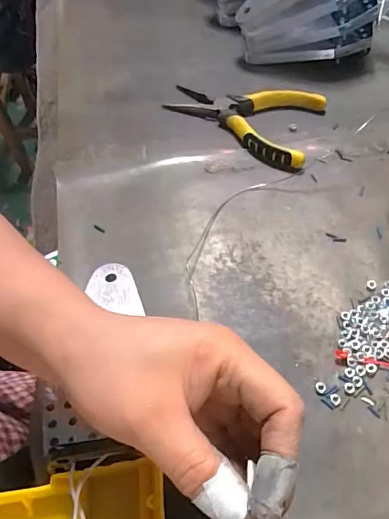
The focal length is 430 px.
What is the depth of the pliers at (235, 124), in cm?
41.3
